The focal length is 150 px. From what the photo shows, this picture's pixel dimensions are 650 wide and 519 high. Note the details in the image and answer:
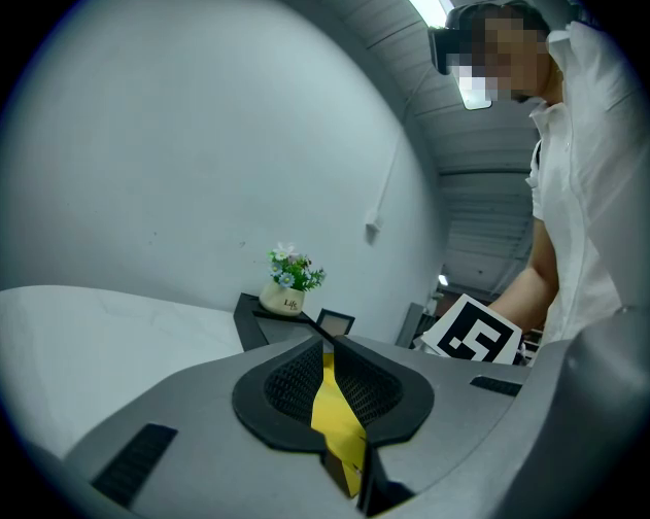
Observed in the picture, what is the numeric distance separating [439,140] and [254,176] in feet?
5.905

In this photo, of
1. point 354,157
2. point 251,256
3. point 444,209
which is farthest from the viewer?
point 444,209

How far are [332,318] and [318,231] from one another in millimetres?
337

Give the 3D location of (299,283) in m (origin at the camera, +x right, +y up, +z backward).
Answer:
(-0.070, -0.066, -0.417)

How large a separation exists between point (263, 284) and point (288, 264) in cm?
16.0

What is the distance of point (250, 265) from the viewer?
1.509 ft

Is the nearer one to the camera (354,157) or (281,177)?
(281,177)

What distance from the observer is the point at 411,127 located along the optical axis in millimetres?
972

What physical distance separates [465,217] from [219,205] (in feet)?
9.731

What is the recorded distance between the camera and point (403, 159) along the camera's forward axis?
926 millimetres

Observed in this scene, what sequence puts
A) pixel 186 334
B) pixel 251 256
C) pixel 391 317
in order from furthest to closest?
pixel 391 317
pixel 251 256
pixel 186 334

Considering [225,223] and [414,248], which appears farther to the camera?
[414,248]

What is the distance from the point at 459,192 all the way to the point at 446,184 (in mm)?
181

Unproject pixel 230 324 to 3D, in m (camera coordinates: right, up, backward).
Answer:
(-0.255, -0.176, -0.364)

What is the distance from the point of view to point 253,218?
445 millimetres

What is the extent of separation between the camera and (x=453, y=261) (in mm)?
3145

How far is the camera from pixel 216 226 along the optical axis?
382 mm

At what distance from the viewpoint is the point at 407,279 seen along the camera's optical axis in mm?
1245

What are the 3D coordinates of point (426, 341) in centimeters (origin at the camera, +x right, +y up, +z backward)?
(9.8, -7.9, -12.4)

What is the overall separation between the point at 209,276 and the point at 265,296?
0.178 meters

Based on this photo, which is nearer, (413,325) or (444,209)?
(413,325)

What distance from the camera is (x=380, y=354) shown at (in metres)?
0.075

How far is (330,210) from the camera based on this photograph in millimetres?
619
